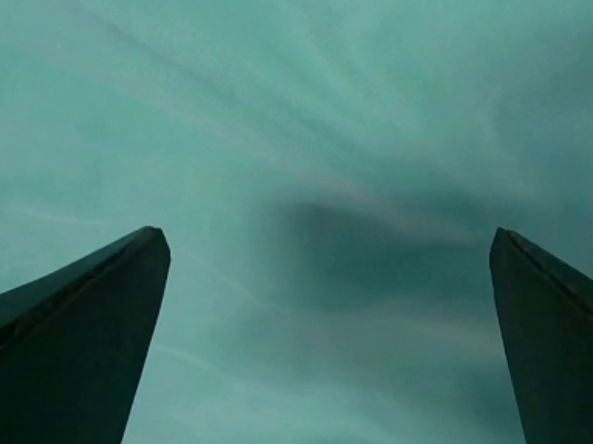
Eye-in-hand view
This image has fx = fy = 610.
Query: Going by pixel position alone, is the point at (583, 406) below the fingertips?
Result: yes
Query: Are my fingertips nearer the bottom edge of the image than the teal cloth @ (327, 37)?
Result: yes
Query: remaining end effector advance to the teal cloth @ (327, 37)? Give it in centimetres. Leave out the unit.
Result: 6.2
